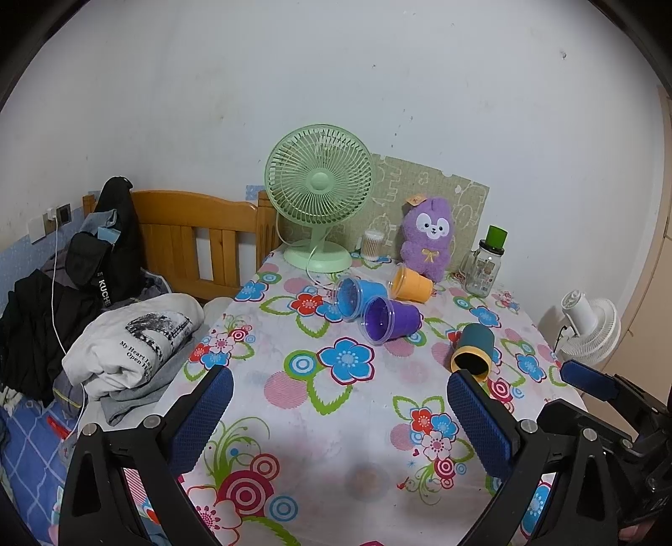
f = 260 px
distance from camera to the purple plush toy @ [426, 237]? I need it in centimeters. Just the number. 61.6
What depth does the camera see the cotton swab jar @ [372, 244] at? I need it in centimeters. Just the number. 68.8
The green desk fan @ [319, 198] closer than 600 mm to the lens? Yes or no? Yes
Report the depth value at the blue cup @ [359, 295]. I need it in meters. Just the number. 0.423
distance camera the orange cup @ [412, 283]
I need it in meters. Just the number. 0.512
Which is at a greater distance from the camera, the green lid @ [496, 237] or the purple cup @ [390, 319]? green lid
